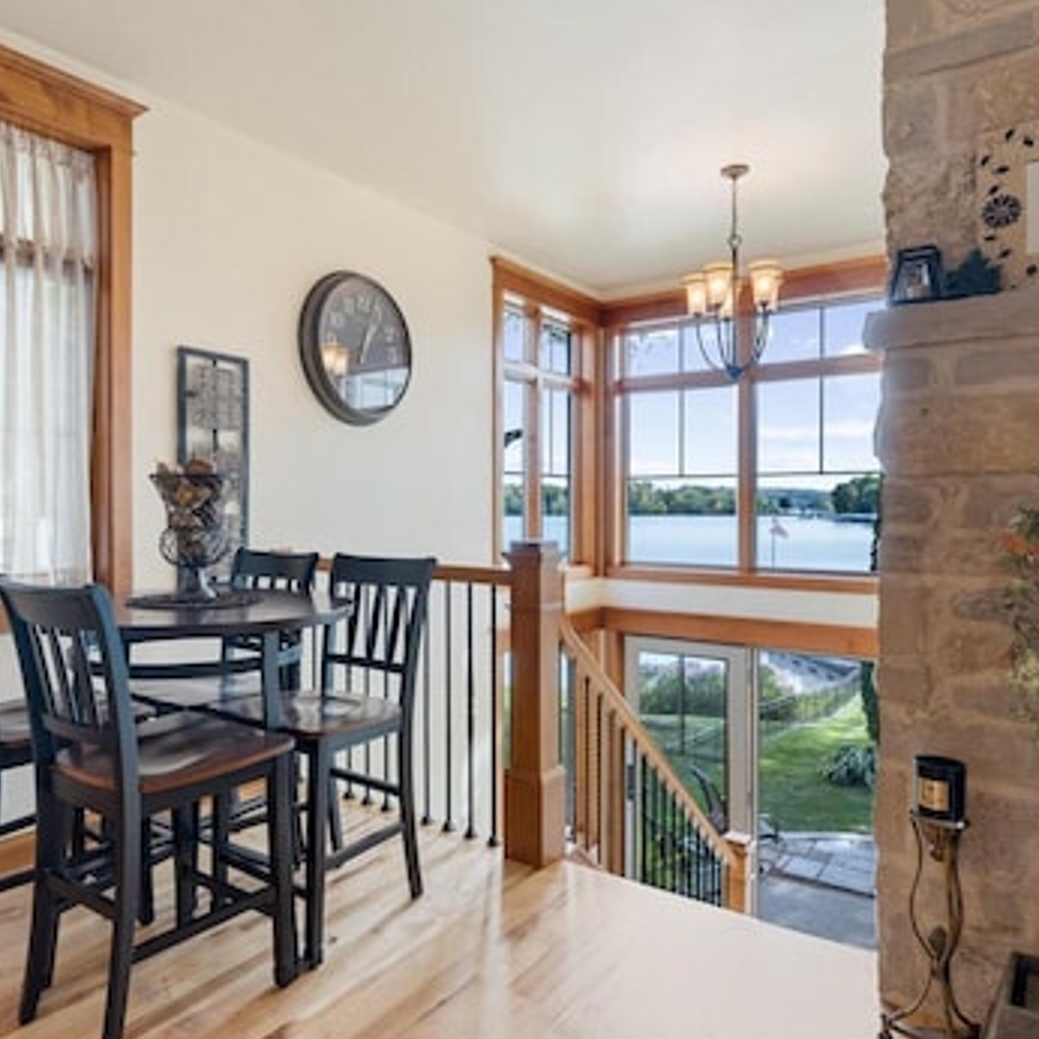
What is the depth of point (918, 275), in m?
1.956
